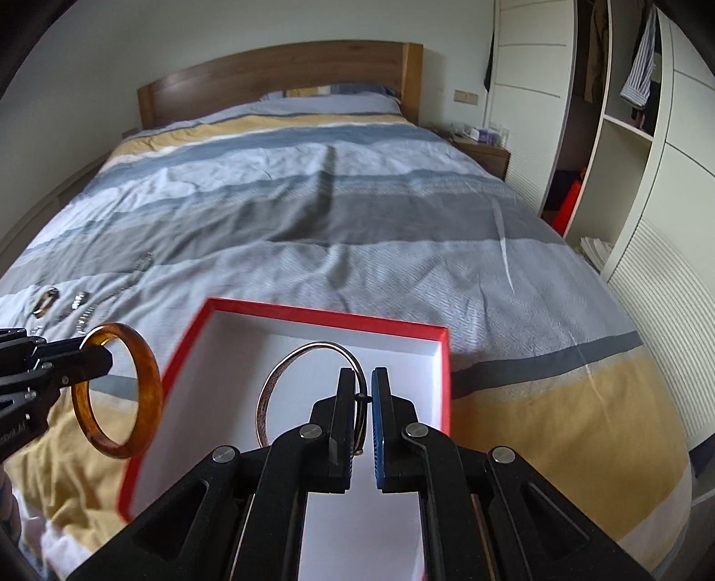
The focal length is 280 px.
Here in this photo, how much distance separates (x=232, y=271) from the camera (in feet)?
0.979

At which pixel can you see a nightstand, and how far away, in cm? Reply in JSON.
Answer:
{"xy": [484, 153], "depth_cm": 133.4}

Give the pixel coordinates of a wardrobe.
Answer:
(652, 153)

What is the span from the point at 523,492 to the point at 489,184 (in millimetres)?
578

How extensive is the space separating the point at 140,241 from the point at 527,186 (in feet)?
5.269

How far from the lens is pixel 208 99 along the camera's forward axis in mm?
1258

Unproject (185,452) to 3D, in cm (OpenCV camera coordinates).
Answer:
(-13.5, 12.3, 16.0)

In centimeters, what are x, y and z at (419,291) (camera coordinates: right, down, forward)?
(6.1, 0.1, 27.4)

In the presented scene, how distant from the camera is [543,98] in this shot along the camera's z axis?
0.899 meters

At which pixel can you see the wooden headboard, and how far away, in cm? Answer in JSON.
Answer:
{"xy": [275, 72], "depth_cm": 122.2}

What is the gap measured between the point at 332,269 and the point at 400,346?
119mm

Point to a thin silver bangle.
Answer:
(275, 380)

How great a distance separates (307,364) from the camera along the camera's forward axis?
0.221 metres

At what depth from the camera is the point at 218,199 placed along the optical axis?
1.527 ft

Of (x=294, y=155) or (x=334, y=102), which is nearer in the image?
(x=294, y=155)

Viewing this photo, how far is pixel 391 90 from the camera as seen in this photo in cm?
134.7

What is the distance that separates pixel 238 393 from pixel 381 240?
9.29 inches

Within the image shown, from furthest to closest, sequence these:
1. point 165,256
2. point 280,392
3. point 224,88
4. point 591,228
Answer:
point 224,88, point 591,228, point 165,256, point 280,392

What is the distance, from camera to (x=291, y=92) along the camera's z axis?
1281 millimetres

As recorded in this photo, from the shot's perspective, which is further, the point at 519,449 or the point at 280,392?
the point at 280,392

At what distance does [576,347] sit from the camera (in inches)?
8.34
